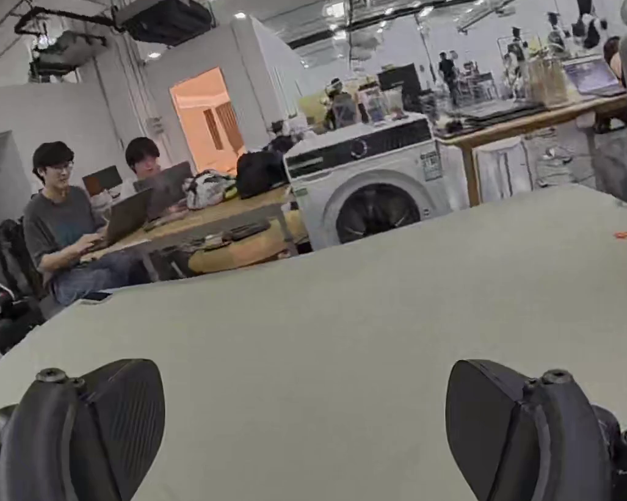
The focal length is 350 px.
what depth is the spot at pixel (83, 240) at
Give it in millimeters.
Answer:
The spot at pixel (83, 240) sits about 1431 millimeters away.
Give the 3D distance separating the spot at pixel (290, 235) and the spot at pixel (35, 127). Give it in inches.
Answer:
Approximately 198.1 inches.
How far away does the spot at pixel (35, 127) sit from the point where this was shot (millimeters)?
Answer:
Its depth is about 3899 millimeters.
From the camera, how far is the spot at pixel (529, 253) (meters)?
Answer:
0.674 meters.
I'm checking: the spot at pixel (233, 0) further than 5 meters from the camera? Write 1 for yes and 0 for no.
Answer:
1
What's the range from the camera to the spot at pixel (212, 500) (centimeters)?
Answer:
It's 37.5 centimeters away.
